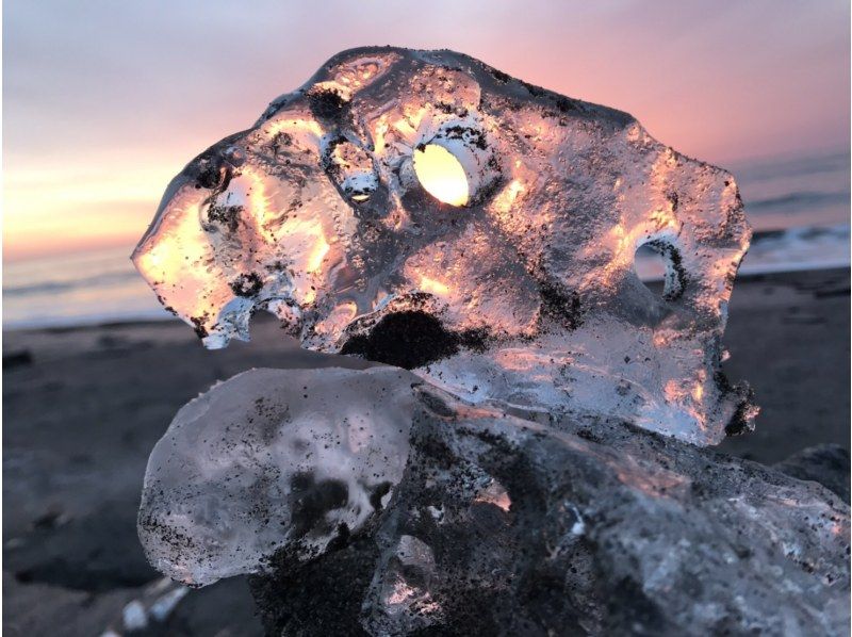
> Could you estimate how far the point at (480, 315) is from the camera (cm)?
about 30.6 centimeters
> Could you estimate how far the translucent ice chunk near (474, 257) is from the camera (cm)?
about 30.3 centimeters
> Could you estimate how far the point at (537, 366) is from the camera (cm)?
about 31.6 centimeters
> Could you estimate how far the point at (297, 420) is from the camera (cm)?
about 34.9 centimeters
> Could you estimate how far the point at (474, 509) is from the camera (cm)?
about 29.1 centimeters
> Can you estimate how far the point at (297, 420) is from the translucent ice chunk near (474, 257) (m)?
about 0.121 meters
